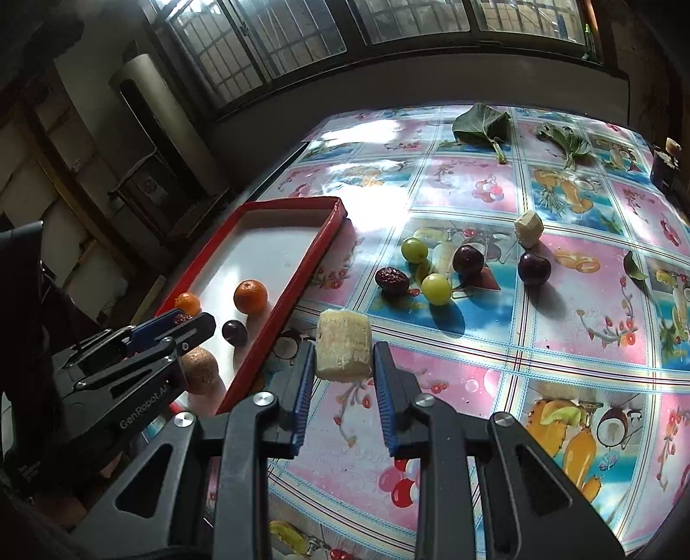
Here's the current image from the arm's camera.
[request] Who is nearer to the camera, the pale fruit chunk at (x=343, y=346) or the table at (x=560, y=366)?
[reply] pale fruit chunk
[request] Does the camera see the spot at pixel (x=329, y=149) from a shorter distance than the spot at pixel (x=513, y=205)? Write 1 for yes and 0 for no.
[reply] 0
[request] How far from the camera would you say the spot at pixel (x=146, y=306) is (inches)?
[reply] 54
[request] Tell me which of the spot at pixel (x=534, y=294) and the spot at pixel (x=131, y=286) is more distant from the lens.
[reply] spot at pixel (x=131, y=286)
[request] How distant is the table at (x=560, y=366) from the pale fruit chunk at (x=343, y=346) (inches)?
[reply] 7
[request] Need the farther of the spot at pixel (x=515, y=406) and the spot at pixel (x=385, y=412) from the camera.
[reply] spot at pixel (x=515, y=406)
